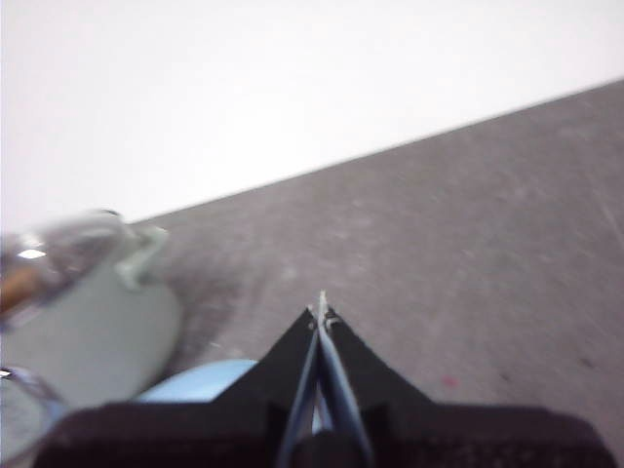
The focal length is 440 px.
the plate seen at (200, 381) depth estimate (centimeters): 37
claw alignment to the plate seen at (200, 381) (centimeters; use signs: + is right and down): [-10, 18]
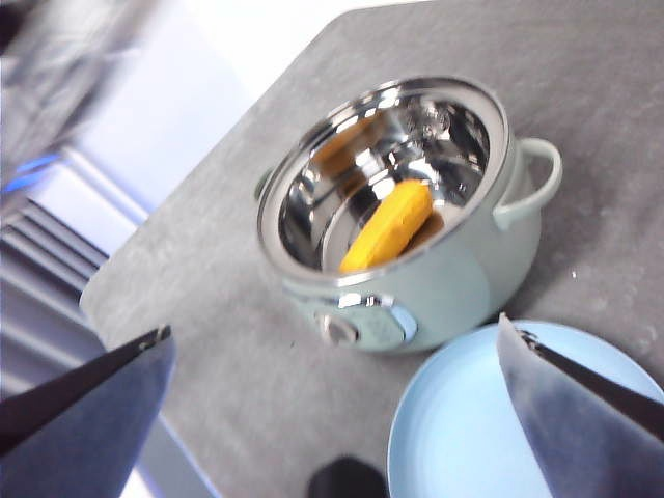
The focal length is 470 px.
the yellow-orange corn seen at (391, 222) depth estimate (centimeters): 43
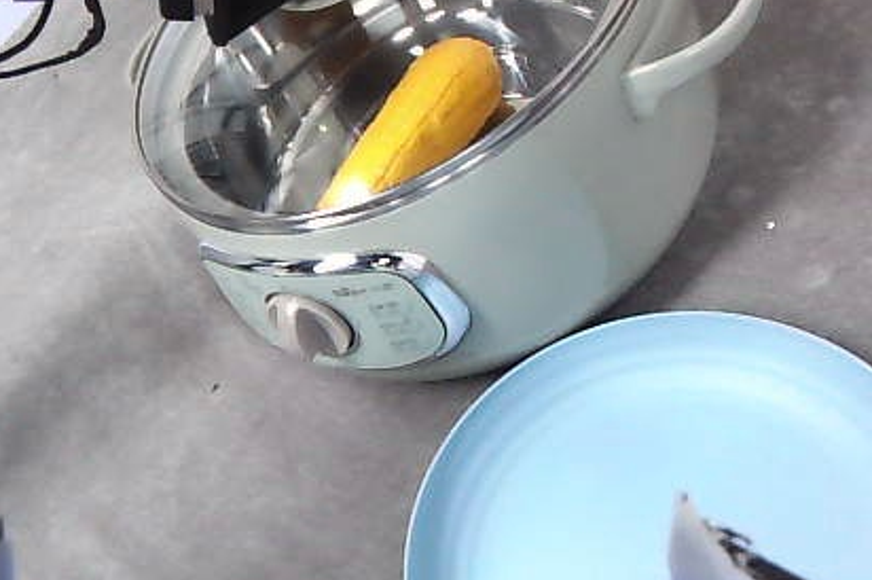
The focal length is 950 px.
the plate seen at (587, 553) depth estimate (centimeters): 38
